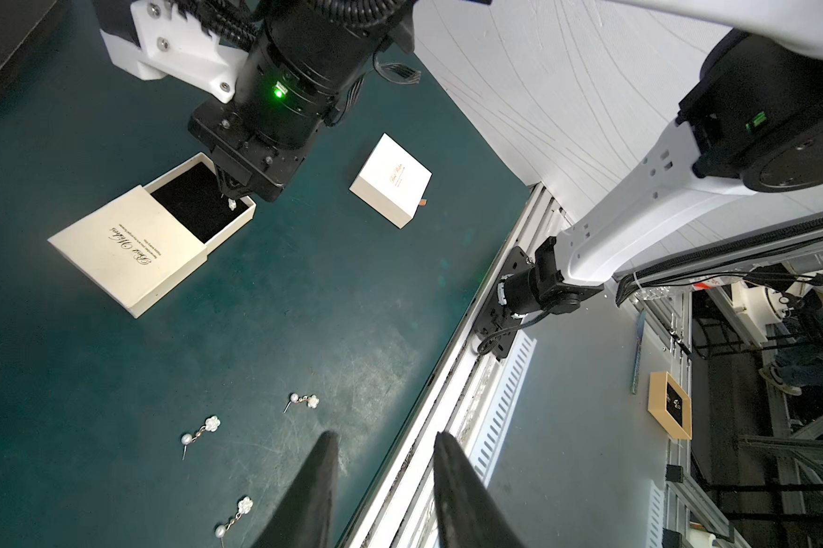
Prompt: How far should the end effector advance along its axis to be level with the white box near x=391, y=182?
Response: 37.4 centimetres

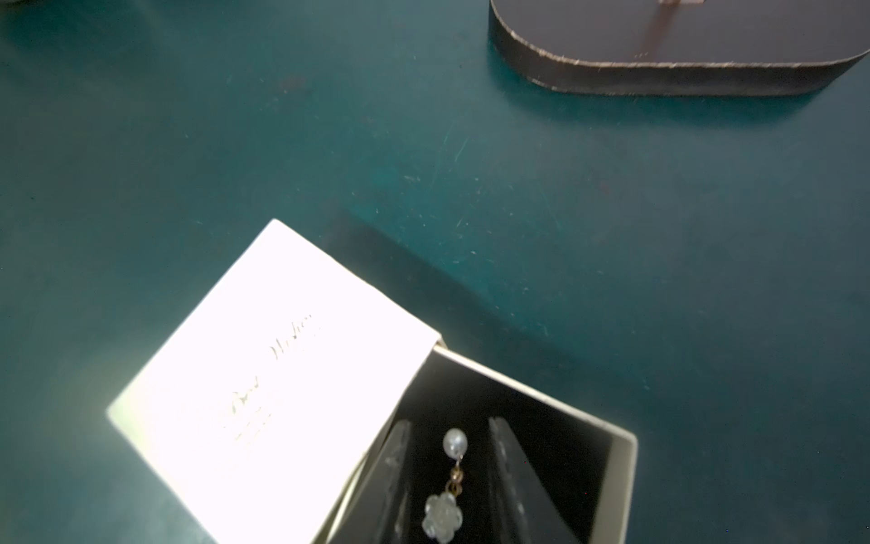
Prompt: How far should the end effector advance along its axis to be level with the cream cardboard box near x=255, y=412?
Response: 0.6 centimetres

